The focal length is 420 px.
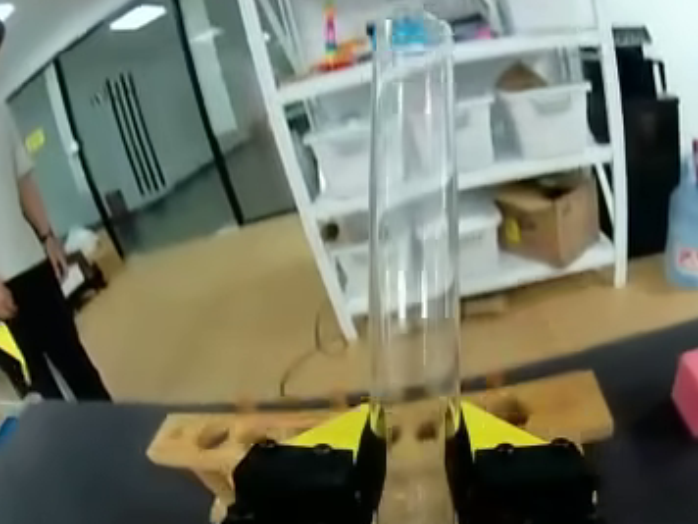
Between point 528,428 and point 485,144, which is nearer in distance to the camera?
point 528,428

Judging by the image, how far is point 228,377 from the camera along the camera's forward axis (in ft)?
5.71

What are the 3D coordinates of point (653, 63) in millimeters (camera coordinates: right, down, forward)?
(1206, -833, 1212)

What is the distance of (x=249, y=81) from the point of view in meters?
3.02

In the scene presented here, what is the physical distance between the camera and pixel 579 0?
99.7cm

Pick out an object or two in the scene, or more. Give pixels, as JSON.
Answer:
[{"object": "test tube", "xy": [412, 193]}]

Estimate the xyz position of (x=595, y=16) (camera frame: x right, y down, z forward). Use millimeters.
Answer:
(749, -803, 984)

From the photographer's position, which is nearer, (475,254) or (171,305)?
(475,254)

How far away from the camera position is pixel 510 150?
1.34 meters

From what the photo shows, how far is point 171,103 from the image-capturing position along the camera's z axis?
3.16 metres

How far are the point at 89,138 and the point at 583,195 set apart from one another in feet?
13.68

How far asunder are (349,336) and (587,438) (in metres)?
1.60

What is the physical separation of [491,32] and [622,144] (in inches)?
23.58

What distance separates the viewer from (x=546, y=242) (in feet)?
4.53

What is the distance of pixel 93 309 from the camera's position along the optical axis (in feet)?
9.95

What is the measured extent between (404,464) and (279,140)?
1375 mm

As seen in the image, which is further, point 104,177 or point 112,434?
point 104,177

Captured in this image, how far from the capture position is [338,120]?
5.357 ft
